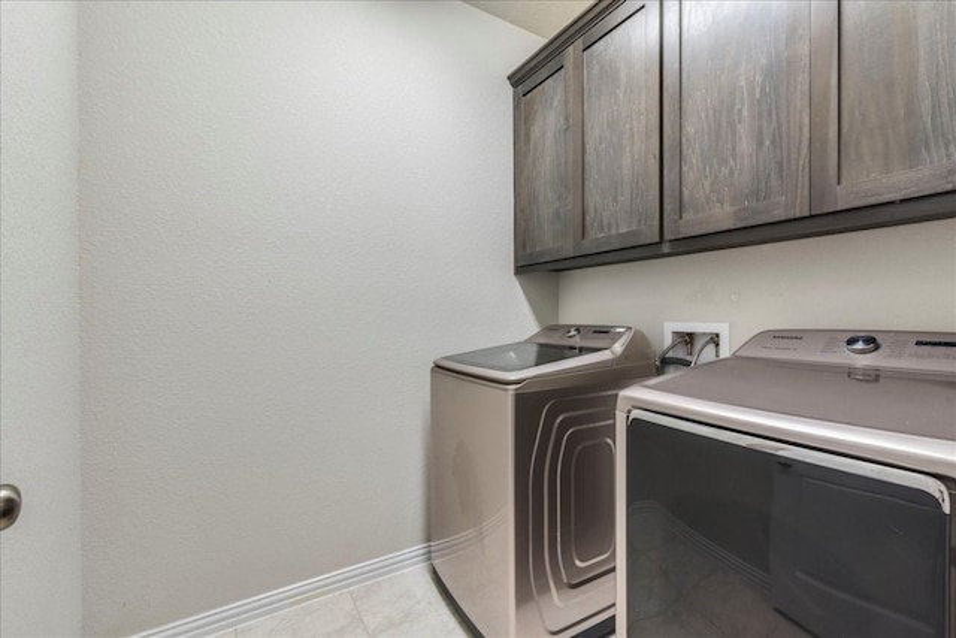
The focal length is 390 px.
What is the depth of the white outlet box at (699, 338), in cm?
146.7
